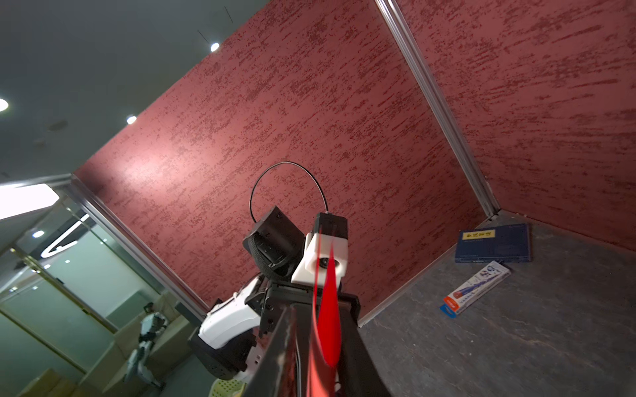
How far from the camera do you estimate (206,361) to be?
0.417m

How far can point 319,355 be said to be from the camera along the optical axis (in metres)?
0.070

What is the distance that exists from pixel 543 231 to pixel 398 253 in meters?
0.406

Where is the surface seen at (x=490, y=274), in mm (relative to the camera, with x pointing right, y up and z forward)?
(492, -208, 622)

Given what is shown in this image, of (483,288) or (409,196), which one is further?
(409,196)

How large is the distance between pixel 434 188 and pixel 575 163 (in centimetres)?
34.4

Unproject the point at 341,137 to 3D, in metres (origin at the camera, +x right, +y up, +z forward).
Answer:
(0.085, 0.170, 0.712)

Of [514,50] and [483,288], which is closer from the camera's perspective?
[514,50]

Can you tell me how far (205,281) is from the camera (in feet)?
2.492

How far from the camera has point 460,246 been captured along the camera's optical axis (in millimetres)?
754

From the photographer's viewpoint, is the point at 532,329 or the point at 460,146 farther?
the point at 460,146

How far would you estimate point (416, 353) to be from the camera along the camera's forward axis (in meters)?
0.604

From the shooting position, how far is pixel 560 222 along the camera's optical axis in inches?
24.30

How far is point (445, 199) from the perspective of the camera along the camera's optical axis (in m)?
0.810

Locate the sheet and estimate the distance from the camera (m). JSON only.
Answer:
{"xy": [327, 309], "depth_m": 0.080}

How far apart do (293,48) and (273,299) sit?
0.644 meters

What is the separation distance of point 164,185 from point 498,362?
0.950 meters

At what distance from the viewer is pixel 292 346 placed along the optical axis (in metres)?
0.079
